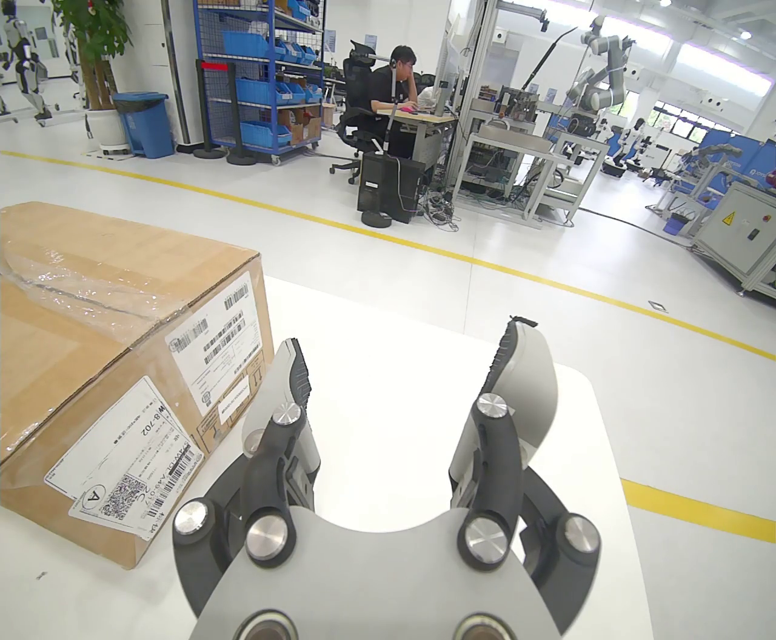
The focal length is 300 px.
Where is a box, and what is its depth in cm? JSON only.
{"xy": [138, 336], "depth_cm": 18.6}
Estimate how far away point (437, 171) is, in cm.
319.5
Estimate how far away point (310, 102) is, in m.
3.347
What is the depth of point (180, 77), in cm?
262.0
